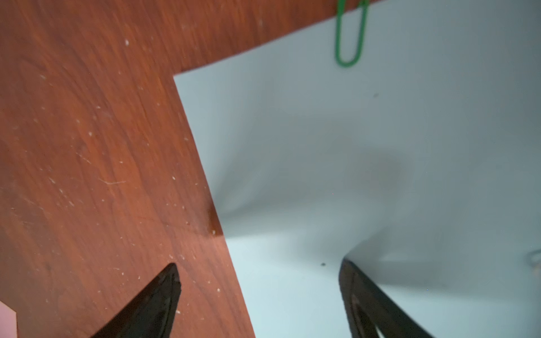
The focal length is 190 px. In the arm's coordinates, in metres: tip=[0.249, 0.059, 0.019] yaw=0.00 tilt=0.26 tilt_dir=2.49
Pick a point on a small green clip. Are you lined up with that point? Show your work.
Small green clip: at (337, 54)
Spot straight below the gripper: (266, 258)
Gap right in the picture ≈ 0.025 m
Gap up in the picture ≈ 0.093 m
Picture right, in the arm's axes = (cos(yaw), sin(yaw)) = (cos(0.00), sin(0.00)) = (1.000, 0.000)
Picture up, in the arm's axes = (-sin(yaw), cos(yaw)) = (0.000, 1.000)
Move = gap right × picture right + gap up × picture up = 0.025 × (1.000, 0.000) + 0.093 × (0.000, 1.000) = (0.025, 0.093) m
Goal = tip + move = (0.249, 0.059) + (0.025, 0.093) = (0.274, 0.152) m
Distance to move = √(0.025² + 0.093²) = 0.096 m
Lined up (within 0.02 m)? 0.096 ≥ 0.02, so no
